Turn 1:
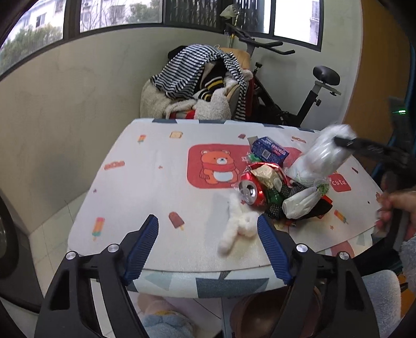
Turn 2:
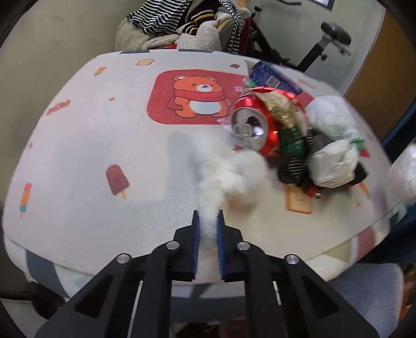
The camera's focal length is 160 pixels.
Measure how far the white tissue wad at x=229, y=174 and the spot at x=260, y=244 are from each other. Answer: 7.3 cm.
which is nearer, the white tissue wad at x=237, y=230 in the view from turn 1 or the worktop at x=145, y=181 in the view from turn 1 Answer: The white tissue wad.
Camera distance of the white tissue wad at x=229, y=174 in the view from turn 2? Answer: 14.9 cm.
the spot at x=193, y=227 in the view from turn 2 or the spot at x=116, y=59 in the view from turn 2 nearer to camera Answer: The spot at x=193, y=227 in the view from turn 2.
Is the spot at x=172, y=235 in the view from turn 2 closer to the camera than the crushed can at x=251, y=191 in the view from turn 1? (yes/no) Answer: Yes.
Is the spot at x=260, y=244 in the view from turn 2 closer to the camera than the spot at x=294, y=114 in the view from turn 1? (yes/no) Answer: Yes.
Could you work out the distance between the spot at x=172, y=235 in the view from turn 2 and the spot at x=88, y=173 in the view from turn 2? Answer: 11.7 cm.
